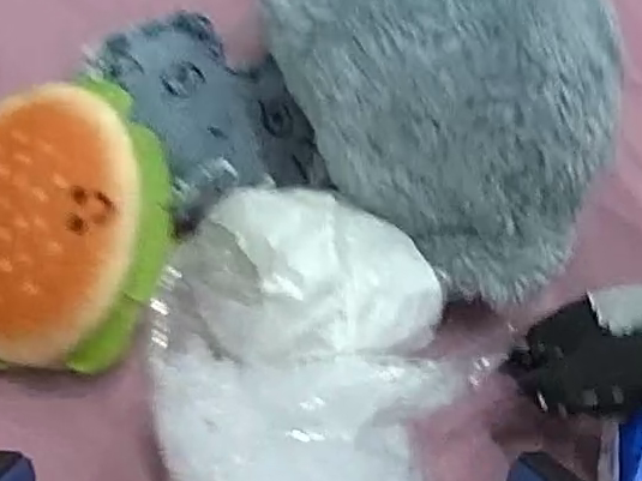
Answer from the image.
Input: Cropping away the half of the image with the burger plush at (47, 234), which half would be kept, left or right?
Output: right
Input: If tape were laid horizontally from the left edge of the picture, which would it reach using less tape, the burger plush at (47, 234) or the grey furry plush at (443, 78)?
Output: the burger plush
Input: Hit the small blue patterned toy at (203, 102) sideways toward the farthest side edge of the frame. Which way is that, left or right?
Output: right
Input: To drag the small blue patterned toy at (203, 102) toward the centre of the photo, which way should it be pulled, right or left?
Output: right
